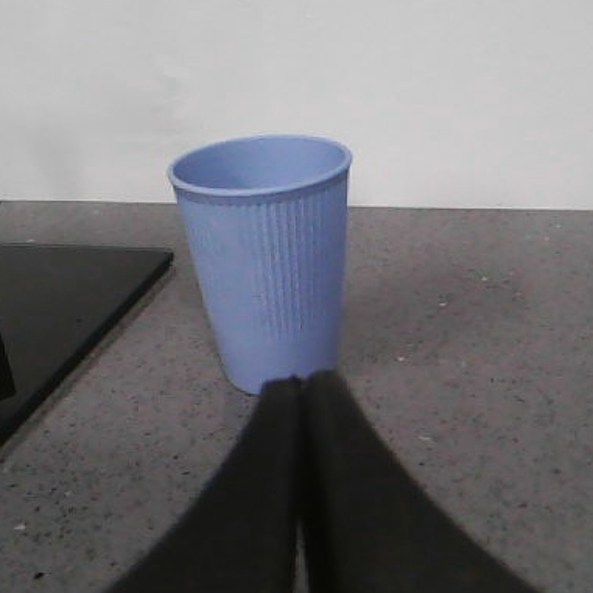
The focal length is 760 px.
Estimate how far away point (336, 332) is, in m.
0.367
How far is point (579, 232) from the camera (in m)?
0.503
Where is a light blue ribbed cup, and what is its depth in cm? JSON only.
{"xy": [263, 201], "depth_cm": 30.4}
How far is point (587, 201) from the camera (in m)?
0.544
